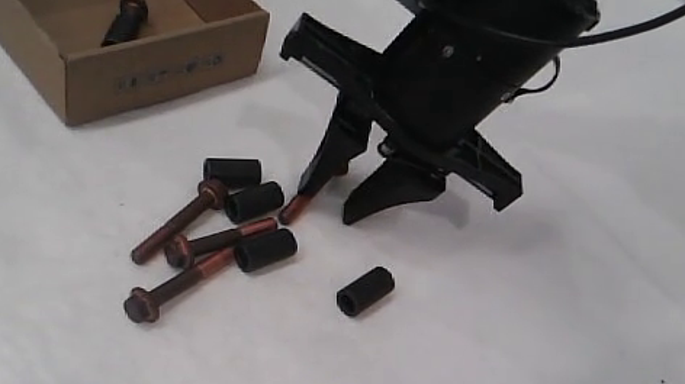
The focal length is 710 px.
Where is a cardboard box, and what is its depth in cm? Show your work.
Position in the image: (202, 38)
Opposite edges: (6, 49), (261, 49)
Span in pixels = 261 - 6 = 255 px
Real span: about 15.7 cm
Depth = focal length * real span / span in pixels = 710 * 15.7 / 255 = 43.7 cm
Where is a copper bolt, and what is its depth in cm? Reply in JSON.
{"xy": [144, 303], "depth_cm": 35.9}
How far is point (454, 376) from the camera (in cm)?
39.8
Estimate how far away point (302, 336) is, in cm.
38.7
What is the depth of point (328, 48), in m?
0.368
